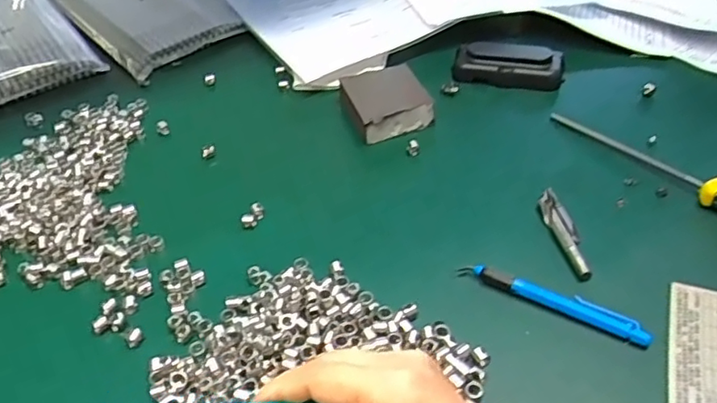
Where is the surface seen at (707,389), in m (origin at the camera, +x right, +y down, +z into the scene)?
(0.205, 0.111, 0.356)

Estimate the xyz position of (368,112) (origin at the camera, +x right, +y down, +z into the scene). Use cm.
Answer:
(0.9, -8.0, 54.7)

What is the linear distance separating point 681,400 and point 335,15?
531 mm

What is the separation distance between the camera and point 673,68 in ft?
2.095

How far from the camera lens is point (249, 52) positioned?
2.248 feet

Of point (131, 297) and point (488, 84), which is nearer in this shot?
point (131, 297)

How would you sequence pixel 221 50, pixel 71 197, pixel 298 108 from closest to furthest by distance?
1. pixel 71 197
2. pixel 298 108
3. pixel 221 50

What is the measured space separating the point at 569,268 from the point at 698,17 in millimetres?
429

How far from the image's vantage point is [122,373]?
39.7cm

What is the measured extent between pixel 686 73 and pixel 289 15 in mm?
445

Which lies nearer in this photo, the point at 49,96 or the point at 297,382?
the point at 297,382

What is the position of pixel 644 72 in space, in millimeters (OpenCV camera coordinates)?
(304, -137, 643)

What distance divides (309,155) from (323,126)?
41 millimetres

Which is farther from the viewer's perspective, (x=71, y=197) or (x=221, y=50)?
(x=221, y=50)

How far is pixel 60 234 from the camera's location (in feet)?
1.549

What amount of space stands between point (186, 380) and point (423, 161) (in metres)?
0.271

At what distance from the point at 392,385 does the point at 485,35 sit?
1.589 feet

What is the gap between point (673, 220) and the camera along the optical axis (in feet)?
1.562

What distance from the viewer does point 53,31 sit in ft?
2.338

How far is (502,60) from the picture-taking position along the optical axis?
607 mm

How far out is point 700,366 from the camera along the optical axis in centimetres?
37.0

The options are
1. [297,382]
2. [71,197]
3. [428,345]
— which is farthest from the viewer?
[71,197]

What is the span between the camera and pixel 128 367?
0.401 m
